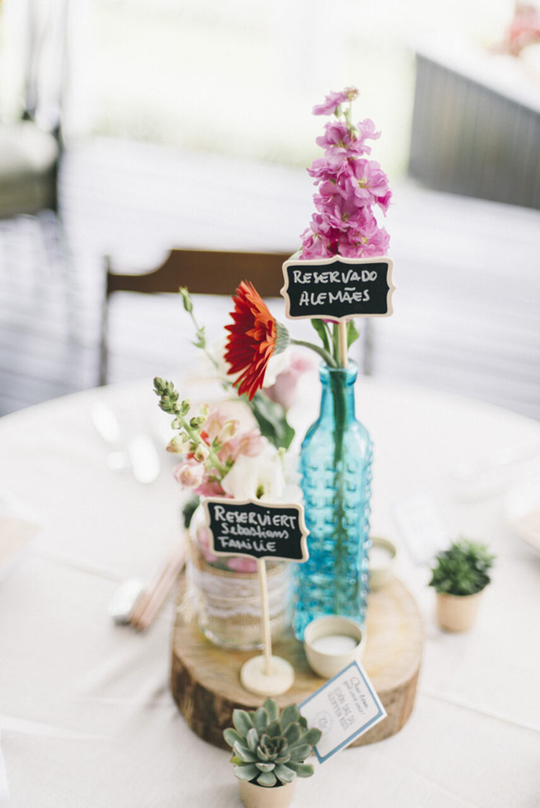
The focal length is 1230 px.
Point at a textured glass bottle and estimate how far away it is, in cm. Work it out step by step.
Location: (334, 505)
Endpoints: (300, 638), (341, 369)
Size in pixels = sqrt((341 - 300)^2 + (638 - 369)^2) = 272 px
Actual size: about 26.2 cm
Depth = focal length * actual size / size in pixels = 1230 * 26.2 / 272 = 118.5 cm
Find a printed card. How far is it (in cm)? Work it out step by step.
Location: (343, 710)
Endpoints: (315, 754), (366, 673)
Size in pixels = sqrt((366 - 315)^2 + (754 - 673)^2) = 96 px
Actual size: about 8.5 cm
Depth = focal length * actual size / size in pixels = 1230 * 8.5 / 96 = 108.9 cm
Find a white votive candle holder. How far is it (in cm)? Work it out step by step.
Location: (333, 644)
Endpoints: (309, 665), (357, 623)
Size in pixels = sqrt((357 - 309)^2 + (665 - 623)^2) = 64 px
Actual size: about 6.1 cm
Depth = focal length * actual size / size in pixels = 1230 * 6.1 / 64 = 117.2 cm
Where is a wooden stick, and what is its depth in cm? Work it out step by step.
Location: (265, 616)
Endpoints: (261, 558), (268, 675)
Size in pixels = sqrt((268 - 261)^2 + (675 - 558)^2) = 117 px
Actual size: about 10.8 cm
Depth = focal length * actual size / size in pixels = 1230 * 10.8 / 117 = 113.5 cm
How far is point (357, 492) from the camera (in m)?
1.168
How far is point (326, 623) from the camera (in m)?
1.192
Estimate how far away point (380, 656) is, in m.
1.211
